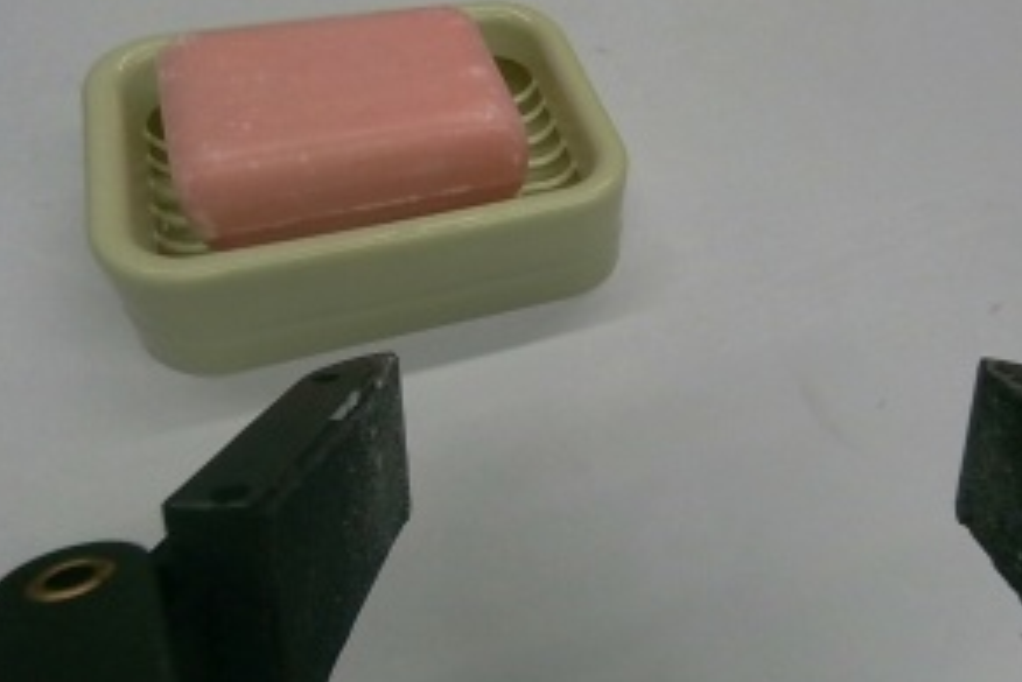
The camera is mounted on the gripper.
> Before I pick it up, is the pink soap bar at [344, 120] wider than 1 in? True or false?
True.
